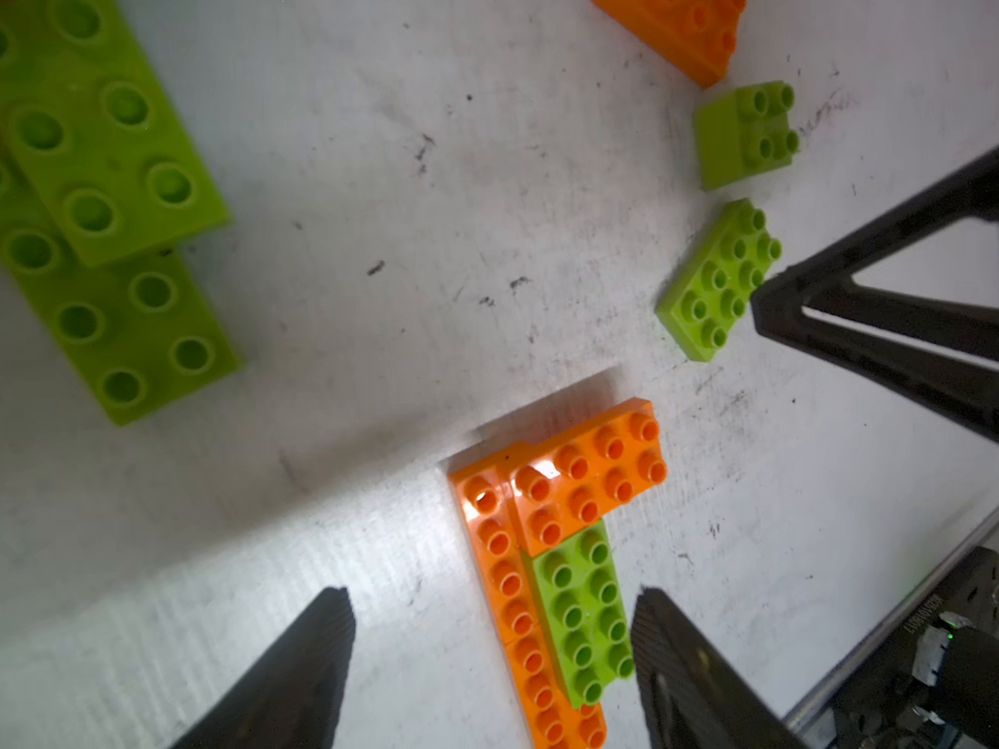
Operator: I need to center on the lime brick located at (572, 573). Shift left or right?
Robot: Right.
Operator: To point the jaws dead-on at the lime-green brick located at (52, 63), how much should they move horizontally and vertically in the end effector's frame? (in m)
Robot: The in-plane displacement from the gripper axis to the lime-green brick located at (52, 63) amounts to 0.089 m left and 0.102 m up.
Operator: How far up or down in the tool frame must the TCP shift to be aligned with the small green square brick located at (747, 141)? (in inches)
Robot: The up/down offset of the small green square brick located at (747, 141) from the tool axis, in the gripper's frame, is 3.5 in up.
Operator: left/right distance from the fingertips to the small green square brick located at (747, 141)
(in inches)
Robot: 3.9 in right to line up with the small green square brick located at (747, 141).
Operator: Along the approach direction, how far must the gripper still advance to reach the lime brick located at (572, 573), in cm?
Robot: Approximately 3.8 cm.
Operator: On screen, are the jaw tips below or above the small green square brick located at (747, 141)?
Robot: In the image, the jaw tips are below the small green square brick located at (747, 141).
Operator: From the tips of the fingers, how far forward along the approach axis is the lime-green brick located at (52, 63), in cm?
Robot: The lime-green brick located at (52, 63): 4.0 cm.
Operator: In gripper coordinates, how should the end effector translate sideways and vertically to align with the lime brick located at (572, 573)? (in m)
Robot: In the gripper frame, pointing the fingers straight at the lime brick located at (572, 573) calls for a shift of 0.028 m right and 0.035 m down.
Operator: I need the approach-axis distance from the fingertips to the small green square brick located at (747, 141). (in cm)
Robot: It's 12.2 cm.
